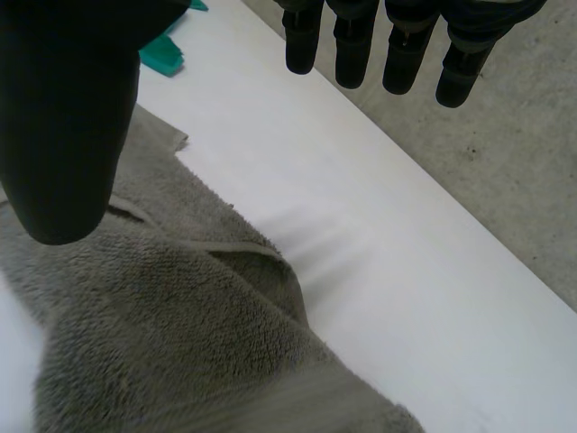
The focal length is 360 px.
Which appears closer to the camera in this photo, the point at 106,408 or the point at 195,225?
the point at 106,408

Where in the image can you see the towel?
(181, 335)

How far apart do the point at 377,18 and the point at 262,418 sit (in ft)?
2.167

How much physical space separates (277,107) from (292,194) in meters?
0.177

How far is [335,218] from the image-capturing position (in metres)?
0.373

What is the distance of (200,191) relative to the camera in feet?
0.956

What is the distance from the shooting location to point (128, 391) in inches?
6.00

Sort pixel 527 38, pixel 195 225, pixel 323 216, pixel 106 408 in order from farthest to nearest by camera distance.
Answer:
pixel 527 38, pixel 323 216, pixel 195 225, pixel 106 408

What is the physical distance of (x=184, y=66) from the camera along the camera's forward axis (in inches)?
17.02

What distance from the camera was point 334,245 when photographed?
340 mm

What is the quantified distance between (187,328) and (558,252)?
590 millimetres

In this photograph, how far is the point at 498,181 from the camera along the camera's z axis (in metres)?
0.570

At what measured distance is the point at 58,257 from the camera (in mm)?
198

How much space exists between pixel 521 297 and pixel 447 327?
0.690 feet

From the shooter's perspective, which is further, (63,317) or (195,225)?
(195,225)

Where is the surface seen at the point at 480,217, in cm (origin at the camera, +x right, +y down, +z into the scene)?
(33.1, 0.7, 59.8)

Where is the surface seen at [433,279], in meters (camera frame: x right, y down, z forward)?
(0.164, 0.073, 0.392)

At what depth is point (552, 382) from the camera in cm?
37.2
